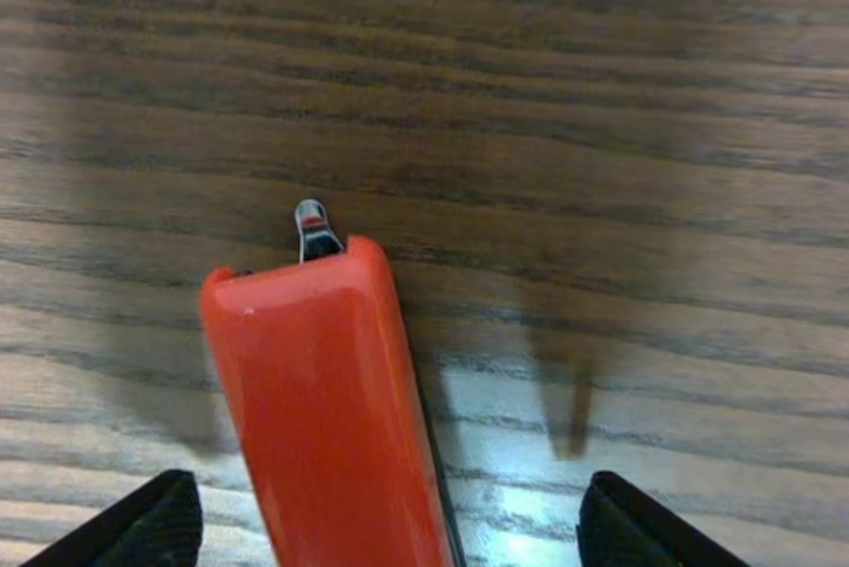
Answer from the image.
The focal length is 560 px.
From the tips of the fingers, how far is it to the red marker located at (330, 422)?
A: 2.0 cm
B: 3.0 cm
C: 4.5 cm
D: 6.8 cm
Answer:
B
